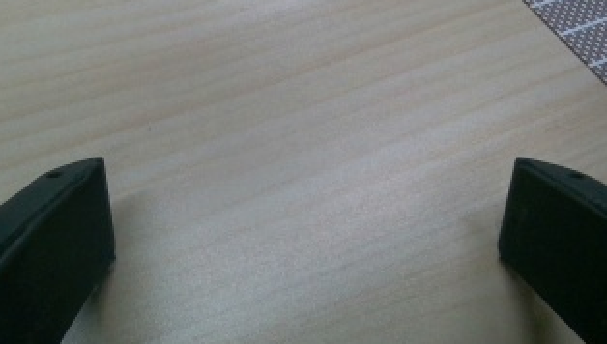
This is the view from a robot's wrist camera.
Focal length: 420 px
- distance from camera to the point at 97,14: 5 inches
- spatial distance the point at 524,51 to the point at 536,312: 3 inches
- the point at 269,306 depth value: 4 inches
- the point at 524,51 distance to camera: 5 inches
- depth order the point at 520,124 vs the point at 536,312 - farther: the point at 520,124
